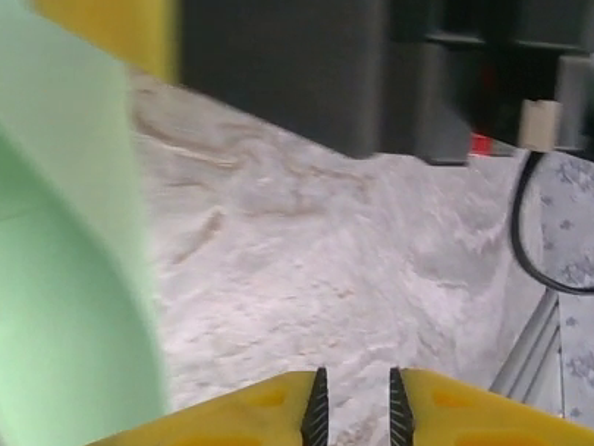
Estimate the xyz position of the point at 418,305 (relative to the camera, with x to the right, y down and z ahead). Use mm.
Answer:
(68, 46, 319)

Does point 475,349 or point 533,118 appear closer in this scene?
point 533,118

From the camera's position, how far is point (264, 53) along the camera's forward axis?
90 mm

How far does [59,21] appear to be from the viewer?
0.335 ft

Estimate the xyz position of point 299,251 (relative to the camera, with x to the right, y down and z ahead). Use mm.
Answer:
(1, 11, 225)

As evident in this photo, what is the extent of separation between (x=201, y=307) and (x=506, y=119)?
0.114 m

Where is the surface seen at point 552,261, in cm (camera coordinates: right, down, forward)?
(28.5, 4.4, 62.3)

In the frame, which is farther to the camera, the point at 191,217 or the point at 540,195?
the point at 540,195

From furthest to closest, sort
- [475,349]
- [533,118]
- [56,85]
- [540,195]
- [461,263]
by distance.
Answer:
[540,195] → [475,349] → [461,263] → [56,85] → [533,118]

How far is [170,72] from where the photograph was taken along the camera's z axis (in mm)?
89

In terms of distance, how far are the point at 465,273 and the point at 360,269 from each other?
145mm

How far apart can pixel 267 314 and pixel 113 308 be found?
0.065m

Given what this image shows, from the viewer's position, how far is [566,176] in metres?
0.588

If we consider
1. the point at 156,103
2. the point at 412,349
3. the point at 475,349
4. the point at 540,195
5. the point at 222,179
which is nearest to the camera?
the point at 156,103

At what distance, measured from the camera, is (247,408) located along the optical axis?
3.03 inches

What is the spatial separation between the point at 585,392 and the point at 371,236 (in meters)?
0.516

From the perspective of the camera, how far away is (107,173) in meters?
0.154

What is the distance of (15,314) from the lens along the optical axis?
13.6 cm

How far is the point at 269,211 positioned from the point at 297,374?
0.124 meters

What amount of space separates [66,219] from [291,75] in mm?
80

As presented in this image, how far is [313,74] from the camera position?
0.091 m

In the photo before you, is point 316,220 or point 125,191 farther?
point 316,220

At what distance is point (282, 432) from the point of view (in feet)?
0.230
